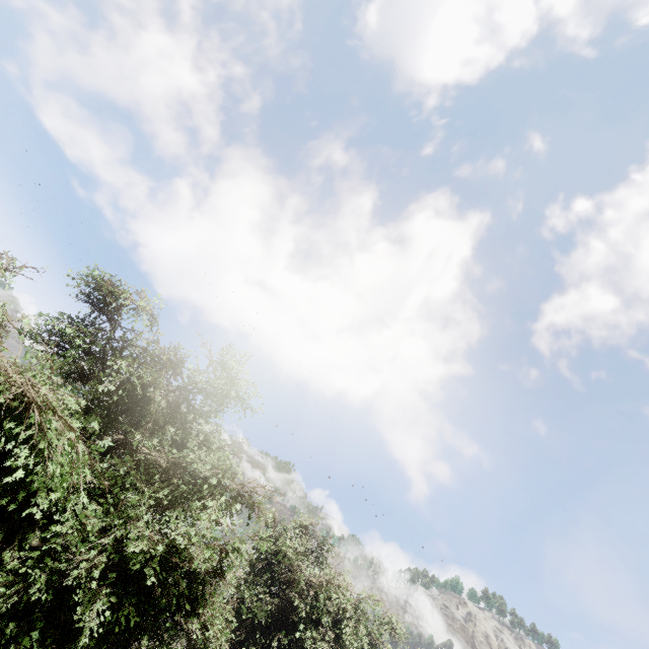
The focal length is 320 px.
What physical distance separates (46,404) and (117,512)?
2.13 m

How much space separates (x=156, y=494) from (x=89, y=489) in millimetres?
1054

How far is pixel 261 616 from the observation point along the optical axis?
27.3 ft

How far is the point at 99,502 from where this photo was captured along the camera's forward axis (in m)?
4.86

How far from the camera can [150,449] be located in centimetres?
490

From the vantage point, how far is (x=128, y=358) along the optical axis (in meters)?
5.20

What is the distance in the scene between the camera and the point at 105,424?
5.02m

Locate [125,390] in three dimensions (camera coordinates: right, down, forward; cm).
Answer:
(-310, 103, 504)

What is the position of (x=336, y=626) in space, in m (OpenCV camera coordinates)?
(0.33, 8.43, 9.06)

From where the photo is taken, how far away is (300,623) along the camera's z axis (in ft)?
27.8

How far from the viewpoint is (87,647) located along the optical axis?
4059 millimetres

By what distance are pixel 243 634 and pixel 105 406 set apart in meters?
8.12

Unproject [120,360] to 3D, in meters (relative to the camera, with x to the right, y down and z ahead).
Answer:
(-3.08, 0.54, 4.90)

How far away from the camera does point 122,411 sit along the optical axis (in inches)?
209

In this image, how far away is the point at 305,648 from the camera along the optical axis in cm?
812
